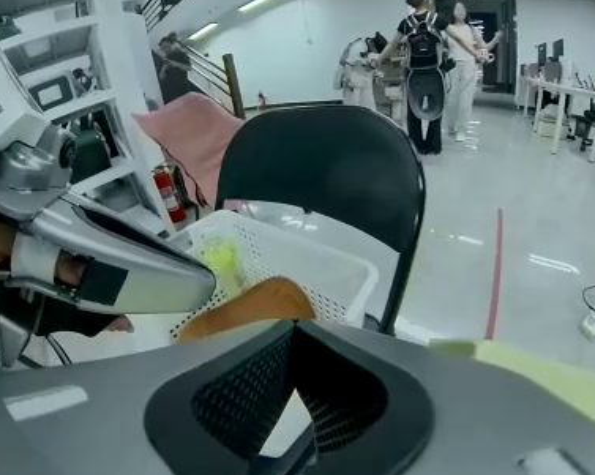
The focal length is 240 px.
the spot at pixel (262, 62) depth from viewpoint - 4.26 m.
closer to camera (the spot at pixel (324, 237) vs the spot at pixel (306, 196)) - The spot at pixel (306, 196).
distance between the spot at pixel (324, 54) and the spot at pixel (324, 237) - 3.87 m.
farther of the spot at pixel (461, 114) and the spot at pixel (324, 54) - The spot at pixel (324, 54).
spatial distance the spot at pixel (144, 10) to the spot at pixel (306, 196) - 7.93 m.
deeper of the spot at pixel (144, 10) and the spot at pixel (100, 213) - The spot at pixel (144, 10).
